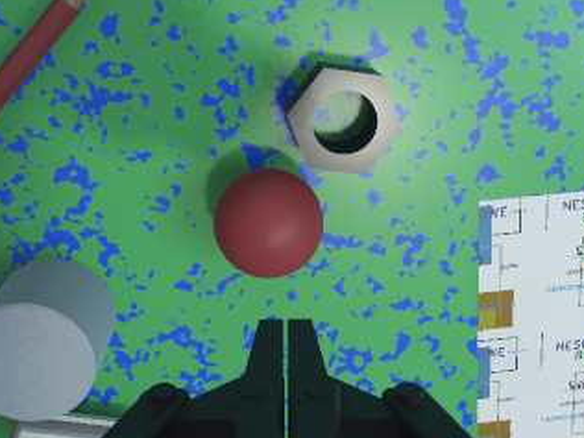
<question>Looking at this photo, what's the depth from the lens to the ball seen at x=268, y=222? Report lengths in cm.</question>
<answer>22.7</answer>
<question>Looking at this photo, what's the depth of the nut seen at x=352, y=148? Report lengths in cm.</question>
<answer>24.7</answer>
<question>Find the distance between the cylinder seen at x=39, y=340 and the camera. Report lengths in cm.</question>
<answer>23.9</answer>
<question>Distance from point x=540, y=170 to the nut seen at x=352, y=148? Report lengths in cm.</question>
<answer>8.5</answer>
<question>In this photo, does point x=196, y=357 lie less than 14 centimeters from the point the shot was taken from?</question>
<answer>no</answer>
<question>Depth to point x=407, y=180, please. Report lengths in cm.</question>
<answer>26.8</answer>
